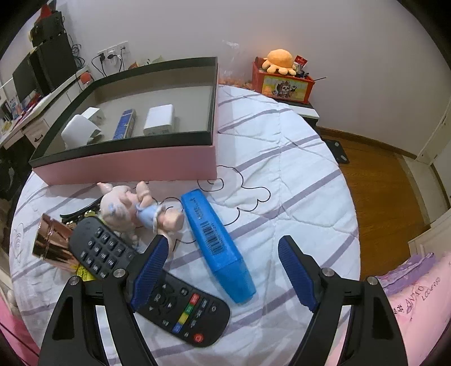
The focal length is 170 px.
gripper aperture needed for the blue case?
2.5 centimeters
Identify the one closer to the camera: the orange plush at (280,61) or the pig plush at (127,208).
the pig plush
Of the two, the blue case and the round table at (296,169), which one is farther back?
the round table
